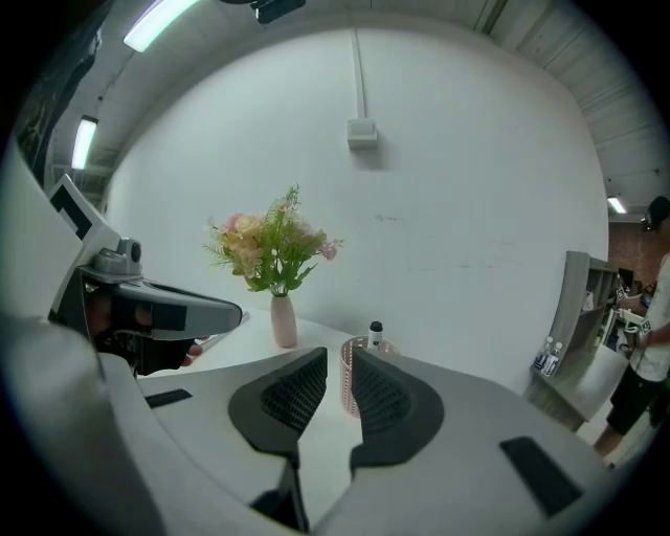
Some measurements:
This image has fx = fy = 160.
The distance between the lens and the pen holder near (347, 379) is 19.1 cm.
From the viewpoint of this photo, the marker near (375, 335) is 17.8 cm away.
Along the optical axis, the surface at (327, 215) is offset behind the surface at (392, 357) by 37.9 cm.
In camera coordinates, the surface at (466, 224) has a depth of 41.2 cm.
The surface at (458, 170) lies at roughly 38.7 cm from the camera.
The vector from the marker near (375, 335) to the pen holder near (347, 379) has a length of 8.0 cm.
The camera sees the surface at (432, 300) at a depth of 46.4 cm.
